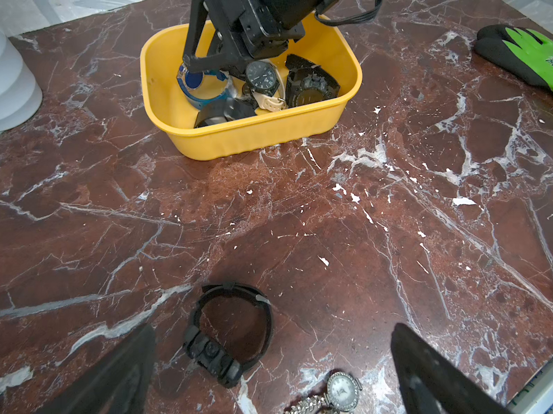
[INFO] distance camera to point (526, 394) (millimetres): 212
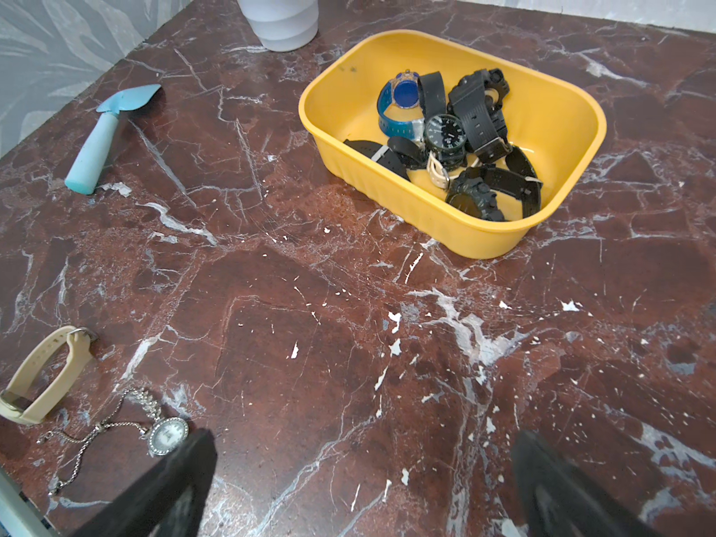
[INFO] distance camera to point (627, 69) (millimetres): 349
